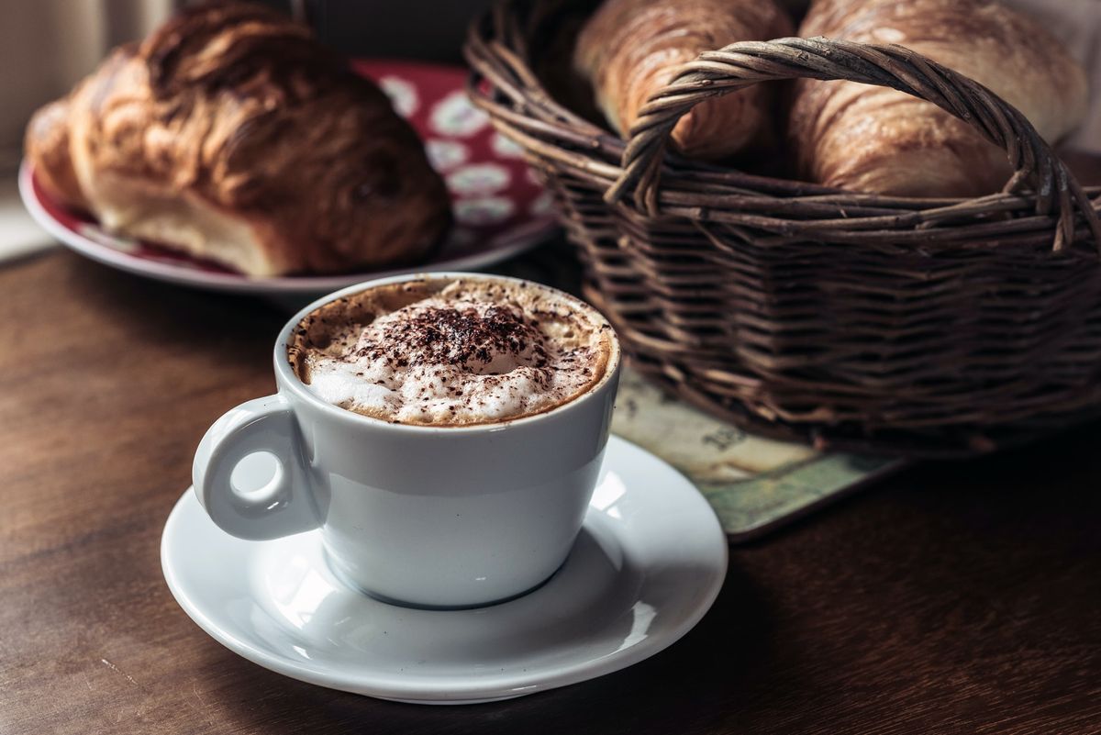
the depth at the coffee crema near [450, 350] (m)? A rough figure will do. 0.44m
the depth at the white saucer near [469, 648] (m)? A rough figure will do. 0.43m
the depth at the cup handle near [268, 499] (m)? A rough figure will do. 0.44m
the depth at the white coffee cup near [411, 484] (m)? A rough figure will do. 0.42m
